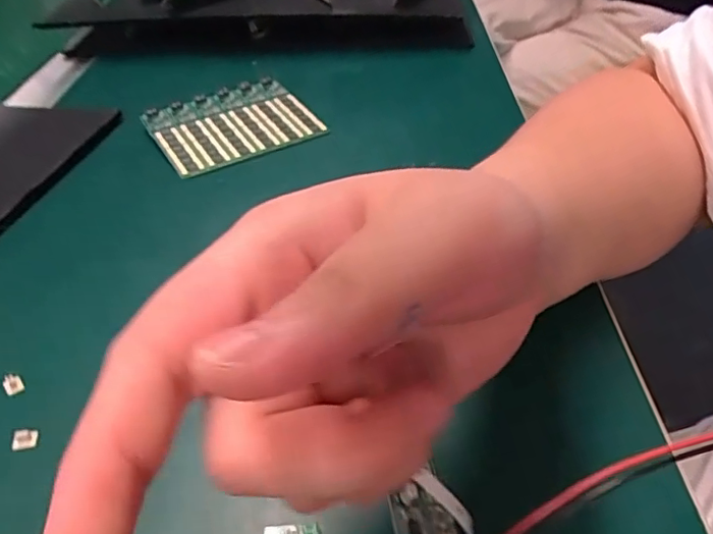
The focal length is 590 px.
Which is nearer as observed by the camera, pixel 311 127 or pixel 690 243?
pixel 690 243

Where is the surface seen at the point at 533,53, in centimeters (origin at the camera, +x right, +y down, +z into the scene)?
(28.3, -34.1, 94.4)

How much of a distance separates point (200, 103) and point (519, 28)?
0.700 metres

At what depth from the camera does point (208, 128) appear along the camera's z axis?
393 millimetres

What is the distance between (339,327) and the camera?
0.329 ft

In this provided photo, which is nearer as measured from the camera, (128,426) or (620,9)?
(128,426)

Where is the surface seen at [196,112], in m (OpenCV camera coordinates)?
(-0.111, -0.107, 0.410)

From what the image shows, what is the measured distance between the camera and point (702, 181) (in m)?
0.270

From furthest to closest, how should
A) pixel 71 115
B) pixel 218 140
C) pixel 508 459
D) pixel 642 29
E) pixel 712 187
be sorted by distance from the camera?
pixel 642 29 → pixel 71 115 → pixel 218 140 → pixel 712 187 → pixel 508 459

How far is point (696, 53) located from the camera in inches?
10.26

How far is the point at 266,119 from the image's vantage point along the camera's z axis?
40.5cm

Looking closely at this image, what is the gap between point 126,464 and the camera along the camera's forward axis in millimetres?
96

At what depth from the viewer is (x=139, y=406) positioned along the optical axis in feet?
0.332

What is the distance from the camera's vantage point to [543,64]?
936 mm

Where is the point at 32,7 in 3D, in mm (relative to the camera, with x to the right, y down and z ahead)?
(-726, -580, 1322)

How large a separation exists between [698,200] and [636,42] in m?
0.697

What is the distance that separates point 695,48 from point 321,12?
0.311 m

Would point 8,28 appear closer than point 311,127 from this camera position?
No

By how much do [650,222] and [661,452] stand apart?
6.10 inches

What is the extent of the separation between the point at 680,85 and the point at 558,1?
2.607 feet

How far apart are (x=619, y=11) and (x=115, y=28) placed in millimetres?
717

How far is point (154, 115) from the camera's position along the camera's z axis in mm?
404

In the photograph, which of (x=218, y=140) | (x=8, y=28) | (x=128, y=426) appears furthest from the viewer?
(x=8, y=28)
